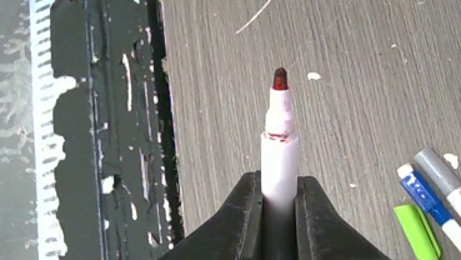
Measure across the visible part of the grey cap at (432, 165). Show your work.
Actual size ~ 2.9 cm
Edges: (420, 151), (453, 190)
Size in the image = sqrt((453 - 420)**2 + (190 - 151)**2) = 51 px
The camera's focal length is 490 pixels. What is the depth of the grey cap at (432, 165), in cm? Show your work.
Depth = focal length * actual size / size in the image = 490 * 2.9 / 51 = 27.9 cm
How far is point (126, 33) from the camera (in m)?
0.407
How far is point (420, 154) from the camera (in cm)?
29.4
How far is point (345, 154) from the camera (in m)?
0.320
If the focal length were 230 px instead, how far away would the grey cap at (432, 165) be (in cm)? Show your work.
Depth = focal length * actual size / size in the image = 230 * 2.9 / 51 = 13.1 cm
